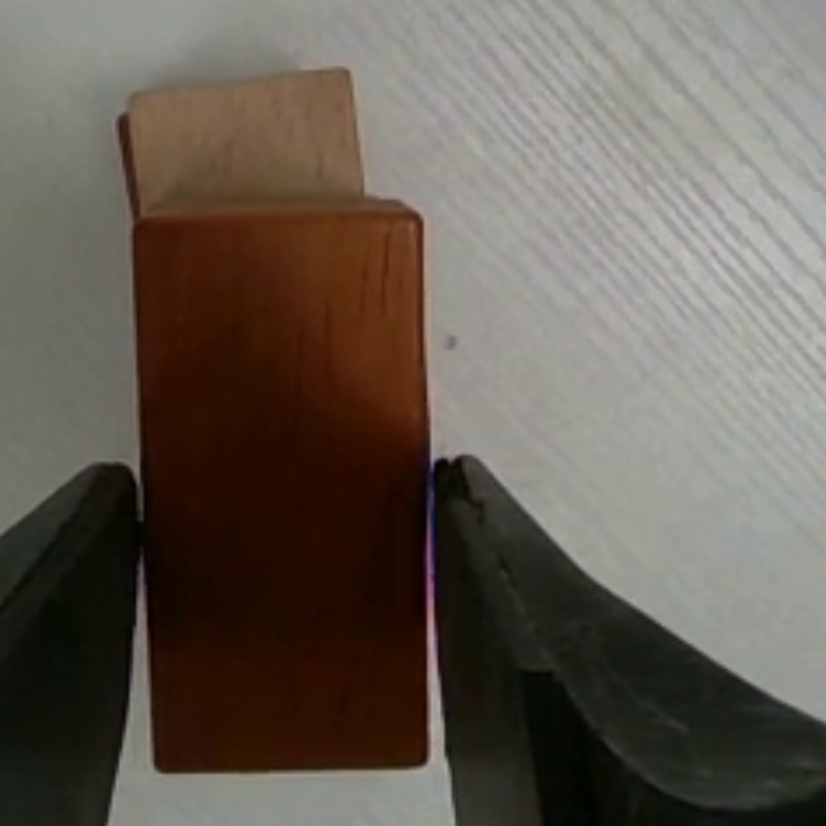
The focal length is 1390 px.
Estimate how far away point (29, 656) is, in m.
0.096
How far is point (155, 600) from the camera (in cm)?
14.4
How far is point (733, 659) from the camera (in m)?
0.222
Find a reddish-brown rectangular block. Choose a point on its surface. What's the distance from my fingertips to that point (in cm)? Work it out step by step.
Where the fingertips would meet: at (283, 479), depth ≈ 14.9 cm
Reddish-brown rectangular block: at (281, 316), depth ≈ 14.1 cm
Ahead = object depth - fingertip depth = 14.1 - 14.9 = -0.8 cm
Right of the fingertips ≈ 0.0 cm
Down from the fingertips ≈ -1.8 cm
Straight-line distance = sqrt(ahead^2 + right^2 + down^2) = sqrt((-0.8)^2 + 0.0^2 + (-1.8)^2) = 2.0 cm
